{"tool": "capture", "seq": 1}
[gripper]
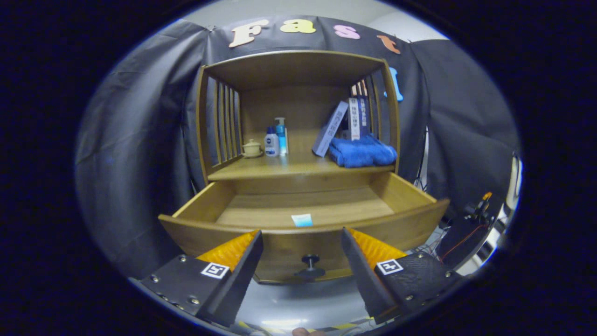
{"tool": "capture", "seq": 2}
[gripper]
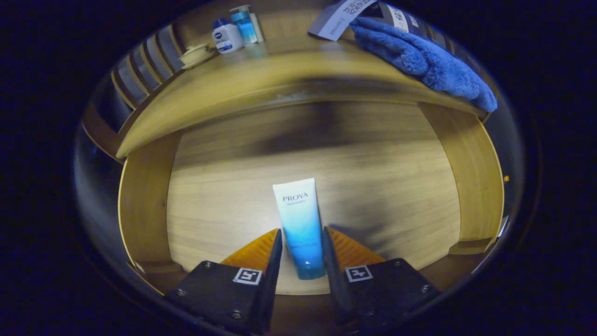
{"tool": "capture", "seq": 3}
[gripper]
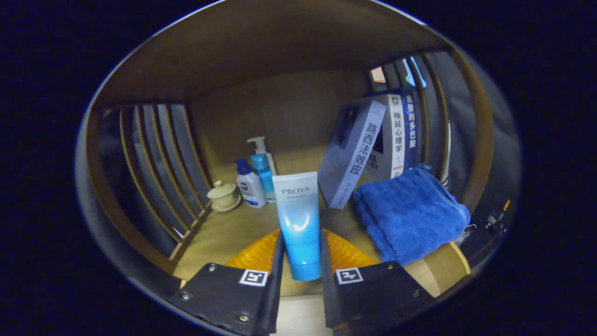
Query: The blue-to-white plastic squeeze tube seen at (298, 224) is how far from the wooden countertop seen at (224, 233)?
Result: 24.7 centimetres
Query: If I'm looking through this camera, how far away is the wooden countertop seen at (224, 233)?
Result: 27.4 centimetres
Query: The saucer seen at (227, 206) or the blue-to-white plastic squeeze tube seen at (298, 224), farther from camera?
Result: the saucer
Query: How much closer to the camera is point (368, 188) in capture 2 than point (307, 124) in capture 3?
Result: 20.9 centimetres
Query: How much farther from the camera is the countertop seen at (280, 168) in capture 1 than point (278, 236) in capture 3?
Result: 29.6 centimetres
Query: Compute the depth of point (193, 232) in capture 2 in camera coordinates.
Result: 17.2 centimetres
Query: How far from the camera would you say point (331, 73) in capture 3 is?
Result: 32.1 centimetres
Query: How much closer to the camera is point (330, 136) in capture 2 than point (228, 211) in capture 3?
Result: 15.2 centimetres
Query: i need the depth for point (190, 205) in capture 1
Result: 24.7 centimetres
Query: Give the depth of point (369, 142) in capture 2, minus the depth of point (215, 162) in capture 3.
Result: -20.7 centimetres
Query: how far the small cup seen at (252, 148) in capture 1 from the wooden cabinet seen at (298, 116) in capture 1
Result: 26.4 centimetres
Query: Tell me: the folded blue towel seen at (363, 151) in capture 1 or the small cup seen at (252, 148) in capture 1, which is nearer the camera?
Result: the folded blue towel
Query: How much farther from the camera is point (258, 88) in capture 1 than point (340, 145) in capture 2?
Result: 38.3 centimetres
